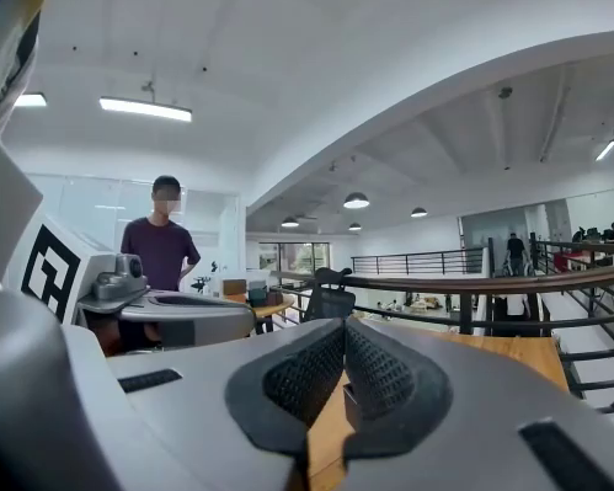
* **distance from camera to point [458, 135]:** 2.9 m
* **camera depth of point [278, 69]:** 2.2 m
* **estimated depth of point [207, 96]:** 2.7 m
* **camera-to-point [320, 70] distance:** 1.9 m
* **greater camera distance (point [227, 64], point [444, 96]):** point [227, 64]
